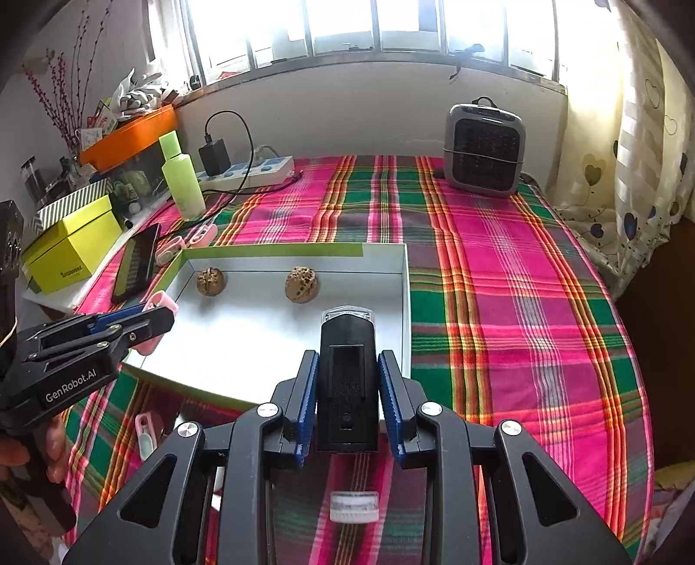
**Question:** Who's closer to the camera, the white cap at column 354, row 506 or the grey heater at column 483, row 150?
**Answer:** the white cap

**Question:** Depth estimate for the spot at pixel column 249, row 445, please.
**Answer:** 6 centimetres

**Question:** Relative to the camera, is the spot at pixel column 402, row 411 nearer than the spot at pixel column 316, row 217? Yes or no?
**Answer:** yes

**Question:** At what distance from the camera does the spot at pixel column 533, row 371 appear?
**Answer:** 16 centimetres

